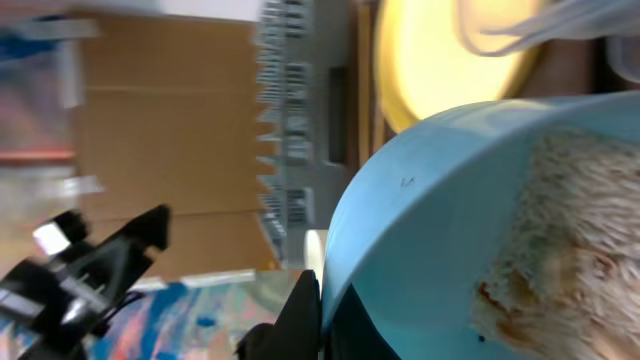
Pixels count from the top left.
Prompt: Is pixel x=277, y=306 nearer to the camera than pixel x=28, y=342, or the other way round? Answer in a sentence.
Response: Looking at pixel x=28, y=342 and pixel x=277, y=306, the camera sits closer to pixel x=28, y=342.

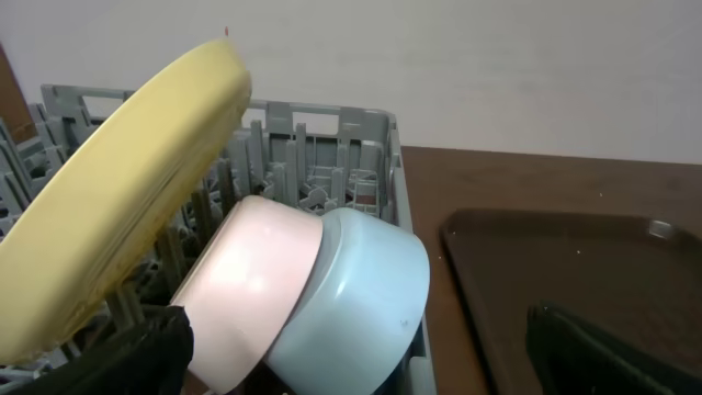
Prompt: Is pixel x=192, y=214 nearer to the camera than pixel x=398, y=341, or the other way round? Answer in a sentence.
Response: Looking at pixel x=398, y=341 and pixel x=192, y=214, the camera sits closer to pixel x=398, y=341.

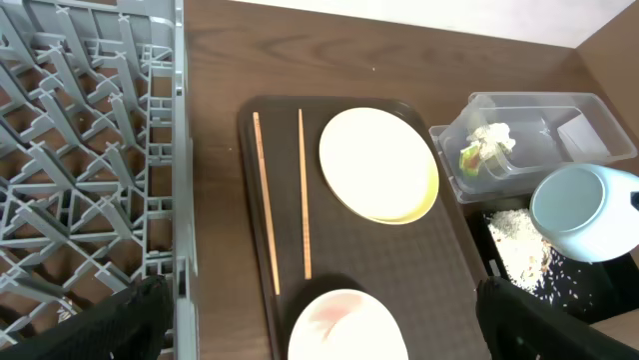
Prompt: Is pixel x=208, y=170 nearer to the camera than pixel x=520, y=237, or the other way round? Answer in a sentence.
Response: Looking at pixel x=520, y=237 and pixel x=208, y=170, the camera sits closer to pixel x=208, y=170.

